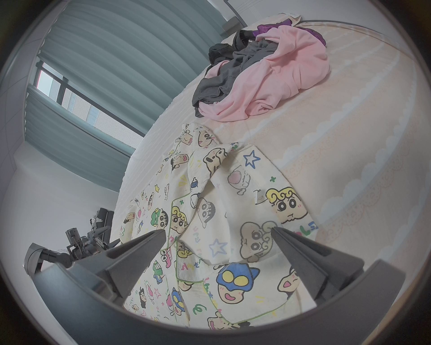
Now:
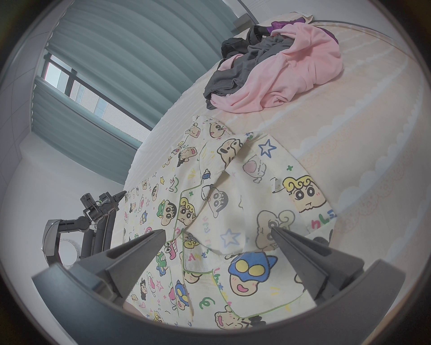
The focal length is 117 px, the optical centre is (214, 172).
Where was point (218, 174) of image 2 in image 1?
[204, 182]
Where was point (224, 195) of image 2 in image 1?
[212, 206]
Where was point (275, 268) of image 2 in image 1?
[258, 279]
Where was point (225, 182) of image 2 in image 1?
[212, 192]
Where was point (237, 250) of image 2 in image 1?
[224, 260]
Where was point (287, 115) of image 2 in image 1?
[271, 123]
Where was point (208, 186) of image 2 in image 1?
[196, 195]
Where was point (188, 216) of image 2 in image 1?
[180, 224]
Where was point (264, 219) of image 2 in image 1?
[248, 230]
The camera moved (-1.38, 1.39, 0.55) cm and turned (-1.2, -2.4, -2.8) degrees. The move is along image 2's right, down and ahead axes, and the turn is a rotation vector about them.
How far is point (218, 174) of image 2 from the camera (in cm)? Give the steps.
In image 1: (204, 182)
Lens distortion: small
Without the rotation = (204, 182) rotated by (1.2, 2.4, 2.8) degrees = (209, 179)
Shift in x = 209 − 218 = -9 px, too small to triangulate
Depth by eye ≈ 17.8 cm
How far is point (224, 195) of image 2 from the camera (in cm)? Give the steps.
In image 1: (212, 206)
Lens distortion: small
Without the rotation = (212, 206) rotated by (1.2, 2.4, 2.8) degrees = (215, 203)
Shift in x = 215 − 224 = -9 px, too small to triangulate
Depth by eye ≈ 16.9 cm
